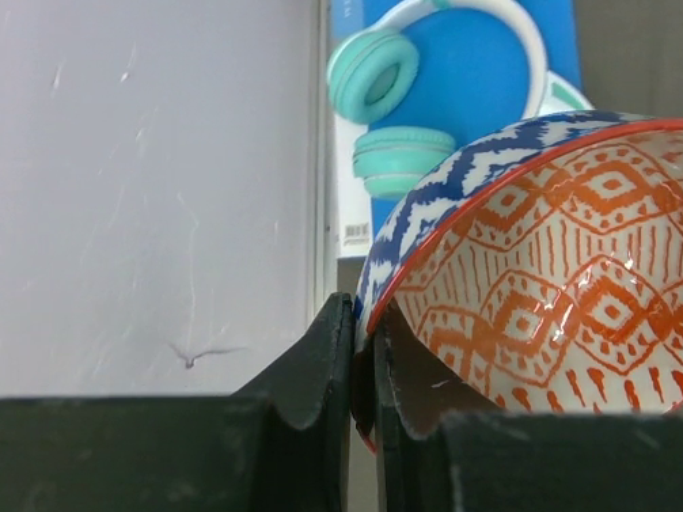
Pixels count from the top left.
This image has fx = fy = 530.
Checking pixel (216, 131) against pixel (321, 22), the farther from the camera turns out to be pixel (321, 22).
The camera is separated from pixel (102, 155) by 45.0 centimetres.
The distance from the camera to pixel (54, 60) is 41.8 centimetres.
